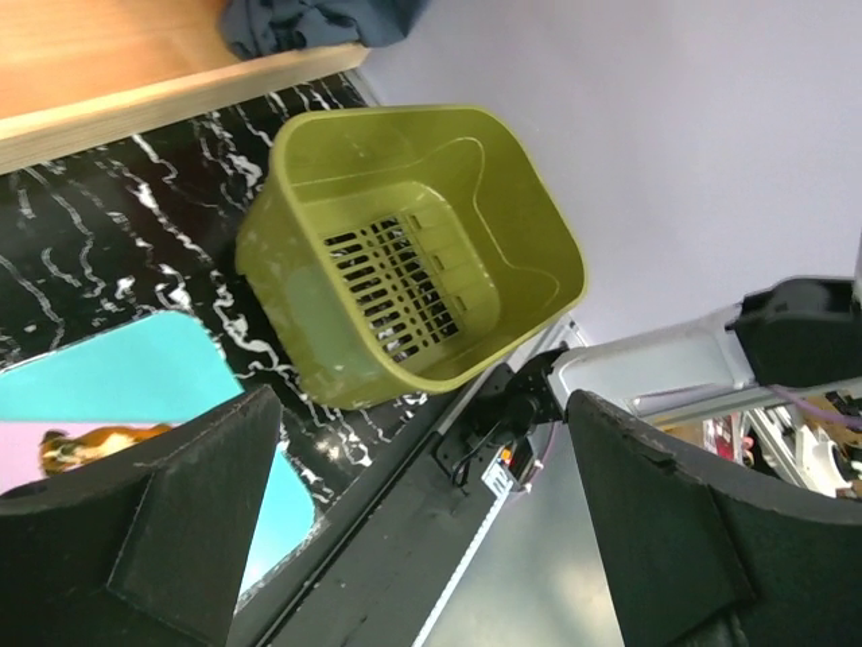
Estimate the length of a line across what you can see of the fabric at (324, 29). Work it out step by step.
Real span: about 25.4 cm
Edges: (221, 29), (410, 29)
Span in the image = 410 - 221 = 189 px
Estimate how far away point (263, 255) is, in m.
0.485
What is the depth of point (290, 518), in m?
0.491
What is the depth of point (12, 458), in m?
0.380
